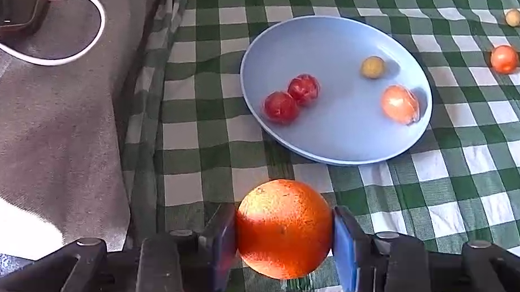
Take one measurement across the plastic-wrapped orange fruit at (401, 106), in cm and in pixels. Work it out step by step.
Physical span ≈ 4.4 cm
Edges: (385, 90), (416, 121)
Span in the image = √((416 - 385)² + (121 - 90)²) = 44 px
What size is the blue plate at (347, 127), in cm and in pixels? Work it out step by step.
Physical span ≈ 19.3 cm
Edges: (241, 90), (430, 90)
Span in the image = 430 - 241 = 189 px
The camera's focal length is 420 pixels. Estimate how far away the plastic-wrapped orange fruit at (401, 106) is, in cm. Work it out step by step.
Depth = focal length × physical span / span in the image = 420 × 4.4 / 44 = 42.0 cm
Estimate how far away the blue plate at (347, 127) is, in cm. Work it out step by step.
Depth = focal length × physical span / span in the image = 420 × 19.3 / 189 = 42.9 cm
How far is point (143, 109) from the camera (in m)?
0.37
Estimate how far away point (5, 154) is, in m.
0.21
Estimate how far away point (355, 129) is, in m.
0.40
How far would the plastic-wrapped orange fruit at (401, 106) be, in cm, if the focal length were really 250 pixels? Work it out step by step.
Depth = focal length × physical span / span in the image = 250 × 4.4 / 44 = 25.0 cm
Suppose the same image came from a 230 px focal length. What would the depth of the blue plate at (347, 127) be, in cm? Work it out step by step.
Depth = focal length × physical span / span in the image = 230 × 19.3 / 189 = 23.5 cm
